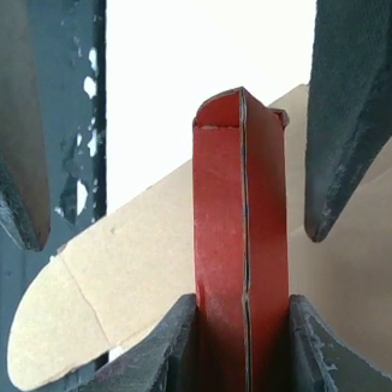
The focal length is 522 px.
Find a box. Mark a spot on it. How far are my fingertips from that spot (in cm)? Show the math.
Where the fingertips would meet: pixel (247, 310), depth ~ 14.9 cm
Box: pixel (242, 211), depth ~ 12.9 cm
Ahead = object depth - fingertip depth = 12.9 - 14.9 = -2.0 cm
Right of the fingertips ~ -0.1 cm
Down from the fingertips ~ -2.7 cm
Straight-line distance = sqrt(ahead**2 + right**2 + down**2) = sqrt((-2.0)**2 + (-0.1)**2 + (-2.7)**2) = 3.4 cm
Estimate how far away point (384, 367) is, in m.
0.230
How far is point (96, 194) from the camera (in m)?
0.273
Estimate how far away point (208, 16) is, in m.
0.278
